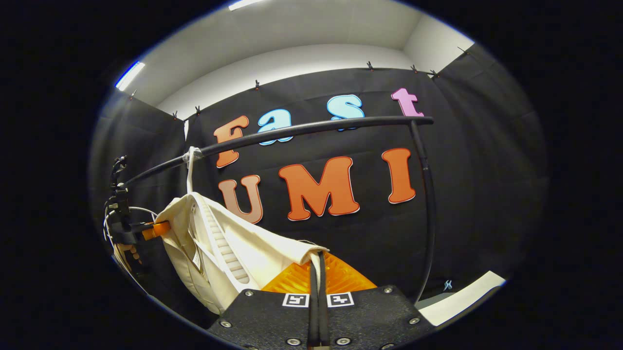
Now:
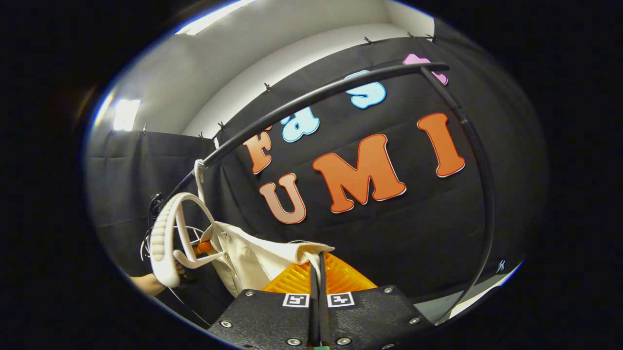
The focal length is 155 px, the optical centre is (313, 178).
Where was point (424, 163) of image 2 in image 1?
[379, 189]
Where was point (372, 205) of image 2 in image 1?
[326, 218]
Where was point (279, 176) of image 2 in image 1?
[243, 175]
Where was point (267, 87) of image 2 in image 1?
[257, 85]
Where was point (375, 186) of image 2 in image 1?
[332, 202]
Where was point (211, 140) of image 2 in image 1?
[182, 122]
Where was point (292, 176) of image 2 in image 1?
[256, 178]
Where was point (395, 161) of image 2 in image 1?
[355, 183]
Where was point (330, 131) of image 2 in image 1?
[303, 144]
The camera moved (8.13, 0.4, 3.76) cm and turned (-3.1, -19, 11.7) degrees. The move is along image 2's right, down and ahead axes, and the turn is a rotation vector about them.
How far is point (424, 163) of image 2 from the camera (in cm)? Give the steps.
In image 1: (379, 189)
Lens distortion: too large to triangulate
Depth by eye: about 55.4 cm
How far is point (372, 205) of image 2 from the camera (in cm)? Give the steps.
In image 1: (326, 218)
Lens distortion: too large to triangulate
Depth by eye: about 68.2 cm
